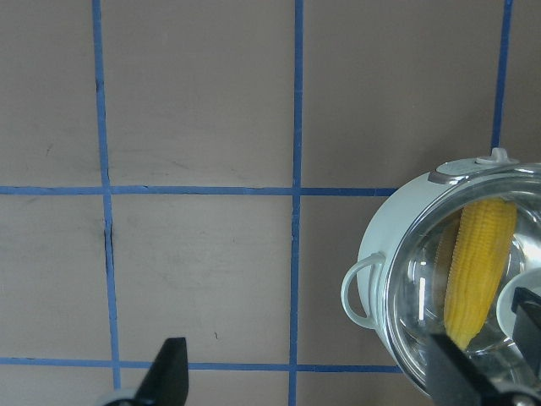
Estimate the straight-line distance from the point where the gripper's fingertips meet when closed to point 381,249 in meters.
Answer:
0.251

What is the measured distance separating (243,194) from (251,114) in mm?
100

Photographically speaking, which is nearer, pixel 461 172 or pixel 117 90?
pixel 461 172

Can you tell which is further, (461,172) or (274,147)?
(274,147)

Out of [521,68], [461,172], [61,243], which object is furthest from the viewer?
[61,243]

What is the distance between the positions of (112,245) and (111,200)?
5.9 centimetres

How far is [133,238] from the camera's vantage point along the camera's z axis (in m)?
0.505

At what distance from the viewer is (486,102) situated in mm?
470

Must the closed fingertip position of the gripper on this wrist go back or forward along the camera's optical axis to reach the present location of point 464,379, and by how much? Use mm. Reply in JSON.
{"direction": "back", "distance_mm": 46}

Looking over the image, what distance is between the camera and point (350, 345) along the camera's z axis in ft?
1.704

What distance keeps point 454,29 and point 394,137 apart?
0.141m

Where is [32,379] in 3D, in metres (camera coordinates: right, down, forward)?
(-0.335, 0.245, 0.539)

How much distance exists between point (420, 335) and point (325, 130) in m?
0.263

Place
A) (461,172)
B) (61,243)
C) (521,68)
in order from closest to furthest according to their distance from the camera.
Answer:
(461,172), (521,68), (61,243)

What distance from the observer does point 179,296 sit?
1.691ft

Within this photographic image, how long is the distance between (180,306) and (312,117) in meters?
0.298

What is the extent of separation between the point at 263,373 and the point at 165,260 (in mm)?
202

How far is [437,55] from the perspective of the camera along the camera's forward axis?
46.3 centimetres

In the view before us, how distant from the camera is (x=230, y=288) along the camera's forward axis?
51.2cm

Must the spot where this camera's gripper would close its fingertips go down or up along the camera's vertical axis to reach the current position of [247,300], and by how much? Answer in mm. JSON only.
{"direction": "down", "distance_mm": 71}

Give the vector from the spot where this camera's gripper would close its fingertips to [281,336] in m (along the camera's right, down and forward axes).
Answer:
(-0.003, 0.120, 0.360)

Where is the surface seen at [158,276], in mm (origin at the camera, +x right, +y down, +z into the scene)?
(-151, 97, 512)

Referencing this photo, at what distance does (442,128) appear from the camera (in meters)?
0.475

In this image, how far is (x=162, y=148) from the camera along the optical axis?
0.487 m

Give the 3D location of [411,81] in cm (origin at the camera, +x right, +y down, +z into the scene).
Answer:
(16.4, -14.5, 46.8)

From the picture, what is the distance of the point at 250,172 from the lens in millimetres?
489

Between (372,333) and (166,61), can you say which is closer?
(166,61)
